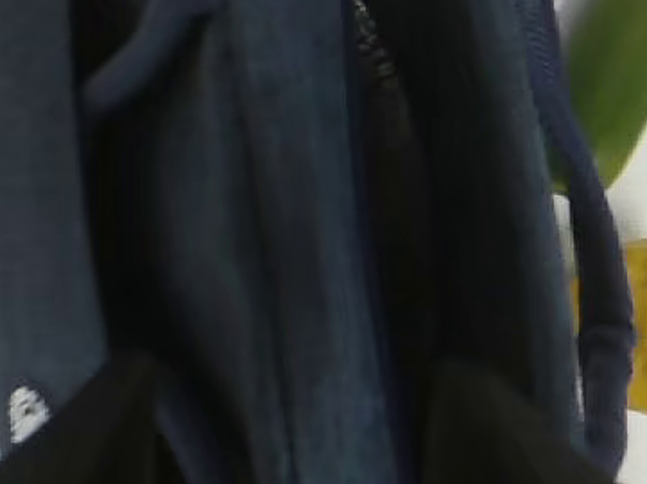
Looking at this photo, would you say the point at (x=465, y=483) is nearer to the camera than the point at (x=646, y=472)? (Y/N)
Y.
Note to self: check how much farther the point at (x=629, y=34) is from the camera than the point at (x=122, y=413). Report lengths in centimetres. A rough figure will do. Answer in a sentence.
Along the depth axis, the point at (x=629, y=34) lies beyond the point at (x=122, y=413) by 29 centimetres.
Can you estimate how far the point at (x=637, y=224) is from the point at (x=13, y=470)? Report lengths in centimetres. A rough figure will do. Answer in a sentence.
The Euclidean distance from the point at (x=13, y=470) to the point at (x=637, y=224) measures 39 centimetres.
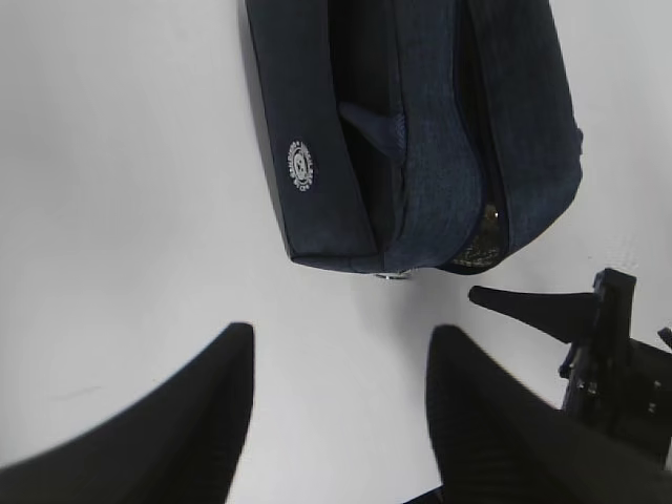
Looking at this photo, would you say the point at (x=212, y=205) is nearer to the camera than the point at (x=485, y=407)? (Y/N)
N.
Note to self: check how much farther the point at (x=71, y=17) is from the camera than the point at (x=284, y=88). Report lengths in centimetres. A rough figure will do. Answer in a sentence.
Along the depth axis, the point at (x=71, y=17) lies beyond the point at (x=284, y=88) by 6 centimetres.
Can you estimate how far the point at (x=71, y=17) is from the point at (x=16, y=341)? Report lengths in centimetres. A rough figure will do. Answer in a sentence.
The Euclidean distance from the point at (x=16, y=341) to the point at (x=71, y=17) measures 24 centimetres.
